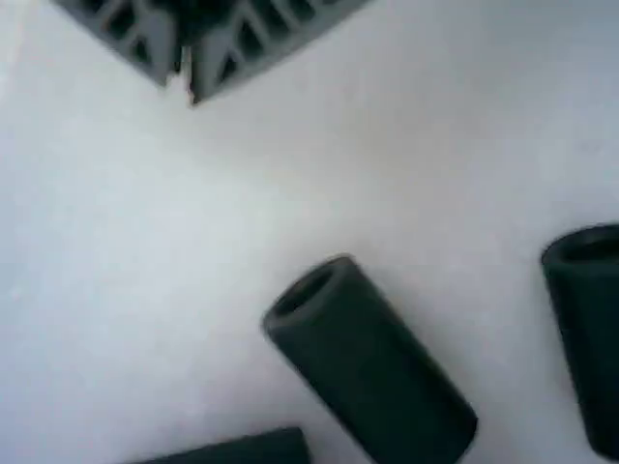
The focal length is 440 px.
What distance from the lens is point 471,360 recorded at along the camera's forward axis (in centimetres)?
16.6

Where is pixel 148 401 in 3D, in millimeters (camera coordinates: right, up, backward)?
(-55, -62, -155)

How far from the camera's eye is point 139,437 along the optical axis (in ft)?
0.495

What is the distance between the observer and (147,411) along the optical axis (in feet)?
0.505

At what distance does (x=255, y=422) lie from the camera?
155 millimetres

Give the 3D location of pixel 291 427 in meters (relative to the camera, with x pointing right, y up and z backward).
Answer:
(-0.004, -0.071, -0.154)

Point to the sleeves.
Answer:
(368, 359)

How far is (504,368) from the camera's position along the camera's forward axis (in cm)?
16.5

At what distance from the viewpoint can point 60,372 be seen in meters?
0.157

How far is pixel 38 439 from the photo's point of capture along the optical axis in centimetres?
14.9

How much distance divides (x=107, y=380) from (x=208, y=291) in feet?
0.151

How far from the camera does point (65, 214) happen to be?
0.583 feet

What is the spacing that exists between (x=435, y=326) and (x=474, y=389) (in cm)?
2.6
